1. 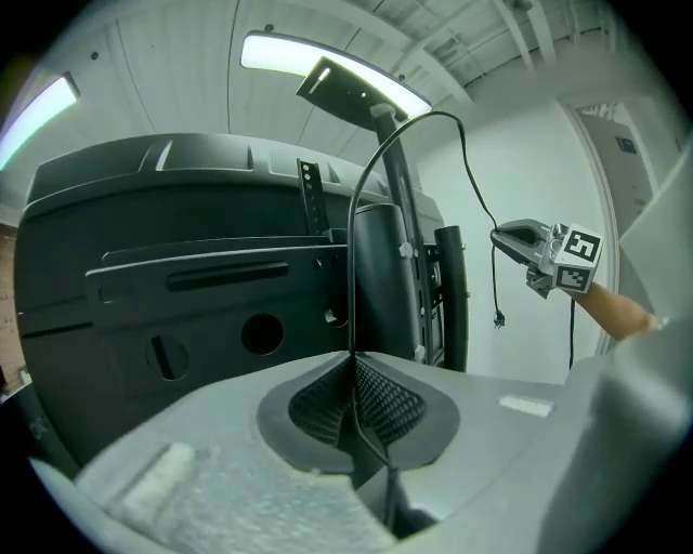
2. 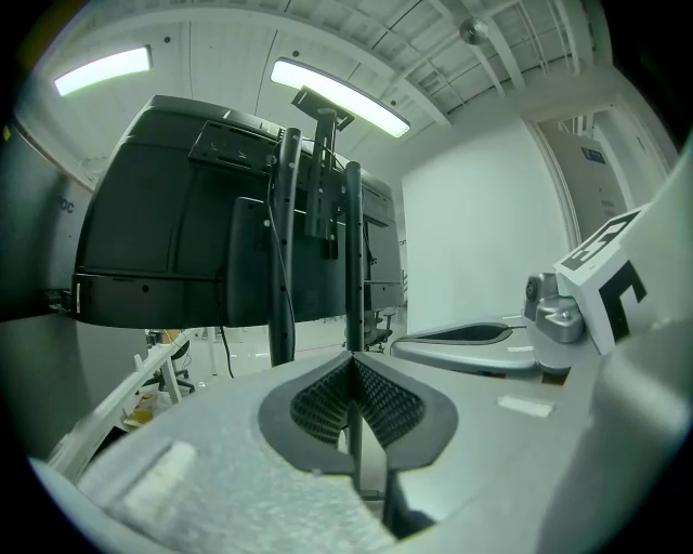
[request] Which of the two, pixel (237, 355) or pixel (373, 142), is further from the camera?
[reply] Pixel (237, 355).
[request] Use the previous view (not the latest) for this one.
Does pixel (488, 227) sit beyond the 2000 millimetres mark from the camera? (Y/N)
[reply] N.
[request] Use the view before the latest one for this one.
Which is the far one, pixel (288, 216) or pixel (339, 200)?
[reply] Pixel (339, 200).
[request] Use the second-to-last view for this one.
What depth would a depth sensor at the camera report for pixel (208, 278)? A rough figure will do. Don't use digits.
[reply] Eighty-three millimetres.
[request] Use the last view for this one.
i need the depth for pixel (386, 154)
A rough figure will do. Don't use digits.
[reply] One thousand nine hundred thirty-two millimetres.
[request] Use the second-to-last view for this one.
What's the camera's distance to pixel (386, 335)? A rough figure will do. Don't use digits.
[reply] One hundred twenty-seven millimetres.
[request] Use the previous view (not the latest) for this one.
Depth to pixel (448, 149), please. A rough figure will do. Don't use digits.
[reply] One thousand ninety-eight millimetres.
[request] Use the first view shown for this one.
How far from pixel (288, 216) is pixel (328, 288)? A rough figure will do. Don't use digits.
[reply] One hundred thirty-six millimetres.
